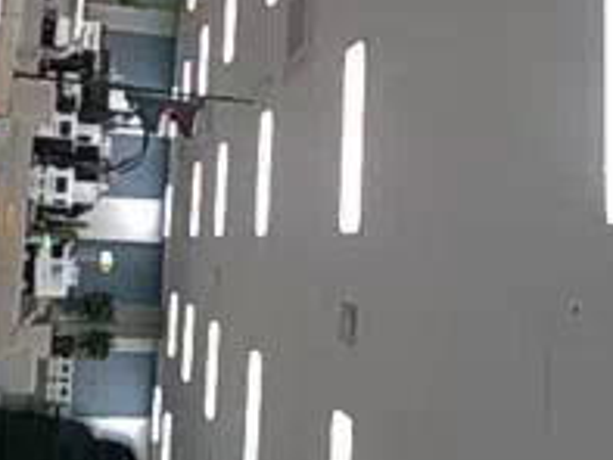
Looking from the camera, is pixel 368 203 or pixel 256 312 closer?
pixel 368 203

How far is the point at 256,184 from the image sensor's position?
284.79 inches

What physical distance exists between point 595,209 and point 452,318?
1.038 m

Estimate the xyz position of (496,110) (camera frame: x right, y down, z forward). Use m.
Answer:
(0.799, -0.518, 2.978)

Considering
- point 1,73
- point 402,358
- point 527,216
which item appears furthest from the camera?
point 1,73

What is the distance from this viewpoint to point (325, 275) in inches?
196.99

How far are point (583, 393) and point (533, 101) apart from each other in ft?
3.597

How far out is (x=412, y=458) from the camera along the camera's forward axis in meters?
3.585

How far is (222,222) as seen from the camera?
28.911 ft

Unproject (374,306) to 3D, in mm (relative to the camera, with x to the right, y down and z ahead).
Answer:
(388, 446, 4126)

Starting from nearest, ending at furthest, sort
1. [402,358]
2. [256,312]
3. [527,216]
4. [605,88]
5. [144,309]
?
[605,88], [527,216], [402,358], [256,312], [144,309]

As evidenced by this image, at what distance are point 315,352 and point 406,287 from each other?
5.130 feet

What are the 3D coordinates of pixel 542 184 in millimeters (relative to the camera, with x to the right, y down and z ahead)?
(878, -176, 2663)

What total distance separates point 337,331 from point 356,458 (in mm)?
823

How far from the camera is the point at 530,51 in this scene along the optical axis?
9.099 feet

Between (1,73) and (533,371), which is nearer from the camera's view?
(533,371)

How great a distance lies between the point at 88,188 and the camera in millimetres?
9780

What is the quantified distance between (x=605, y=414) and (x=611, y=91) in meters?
1.047

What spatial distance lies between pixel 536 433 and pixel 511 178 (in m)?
0.983

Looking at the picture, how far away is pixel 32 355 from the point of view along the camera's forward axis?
21.427 ft

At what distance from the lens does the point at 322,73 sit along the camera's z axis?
529.0 cm

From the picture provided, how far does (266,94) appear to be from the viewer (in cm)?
701.5

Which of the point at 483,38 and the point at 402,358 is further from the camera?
the point at 402,358
